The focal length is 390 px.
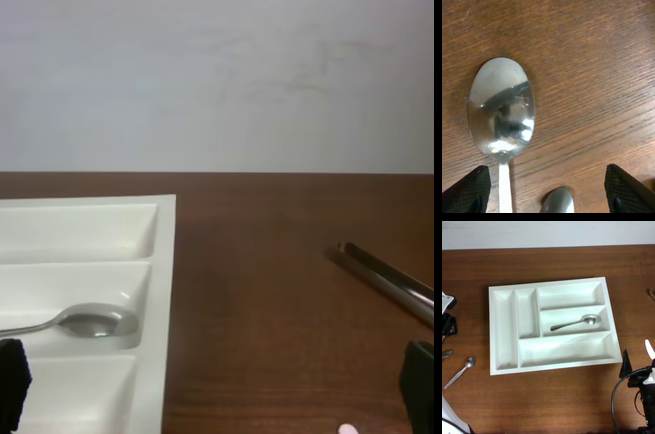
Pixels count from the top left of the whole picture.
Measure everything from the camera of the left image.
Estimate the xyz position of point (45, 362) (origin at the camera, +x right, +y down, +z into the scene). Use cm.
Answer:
(-10.6, 9.0, 23.9)

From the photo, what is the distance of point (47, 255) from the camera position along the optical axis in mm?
423

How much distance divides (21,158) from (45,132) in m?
0.07

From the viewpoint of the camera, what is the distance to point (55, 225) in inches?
16.66

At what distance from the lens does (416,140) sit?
607mm

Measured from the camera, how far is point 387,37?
1.748 feet

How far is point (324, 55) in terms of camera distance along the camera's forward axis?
54.6 cm

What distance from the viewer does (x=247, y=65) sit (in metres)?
0.55

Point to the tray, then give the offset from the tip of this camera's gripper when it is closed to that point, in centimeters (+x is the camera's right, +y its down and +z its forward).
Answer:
(166, 261), offset (-4.2, 0.3, 23.9)

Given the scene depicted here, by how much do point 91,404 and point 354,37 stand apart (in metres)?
0.54

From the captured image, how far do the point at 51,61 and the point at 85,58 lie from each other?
0.168 ft

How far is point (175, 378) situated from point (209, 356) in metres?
0.03

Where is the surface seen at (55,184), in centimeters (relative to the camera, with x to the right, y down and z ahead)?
(-24.4, -4.8, 58.6)

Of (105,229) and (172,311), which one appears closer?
(172,311)

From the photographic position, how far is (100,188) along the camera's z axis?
580 millimetres

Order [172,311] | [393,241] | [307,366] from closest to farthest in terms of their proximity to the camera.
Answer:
[307,366] < [172,311] < [393,241]

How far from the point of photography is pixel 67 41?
536 mm
